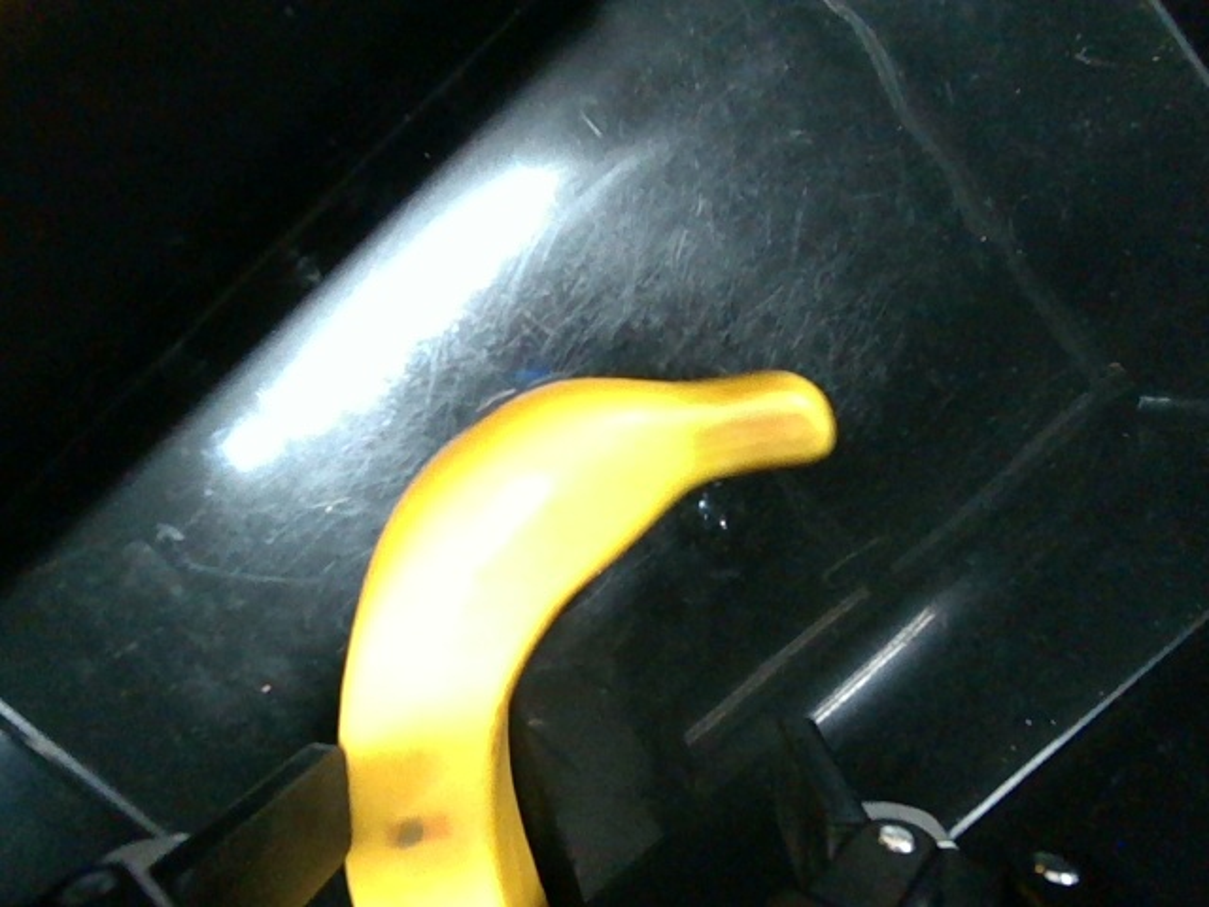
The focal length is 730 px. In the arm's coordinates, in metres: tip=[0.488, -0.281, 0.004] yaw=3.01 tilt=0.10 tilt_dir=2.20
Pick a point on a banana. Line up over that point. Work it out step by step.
Banana: pixel (548, 486)
Spot straight below the gripper: (564, 712)
Error right in the image ≈ -0.002 m
Error up in the image ≈ 0.060 m
Image right, in the arm's axes = (cos(yaw), sin(yaw)) = (cos(3.01), sin(3.01)) = (-0.991, 0.131)
Image up, in the arm's axes = (-sin(yaw), cos(yaw)) = (-0.131, -0.991)
Move = error right × image right + error up × image up = -0.002 × (-0.991, 0.131) + 0.060 × (-0.131, -0.991) = (-0.006, -0.060) m
New position = tip + move = (0.488, -0.281) + (-0.006, -0.060) = (0.482, -0.341) m
Length of the move = √((-0.006)² + (-0.060)²) = 0.060 m
Lined up before moving (within 0.02 m)? 0.060 ≥ 0.02, so no
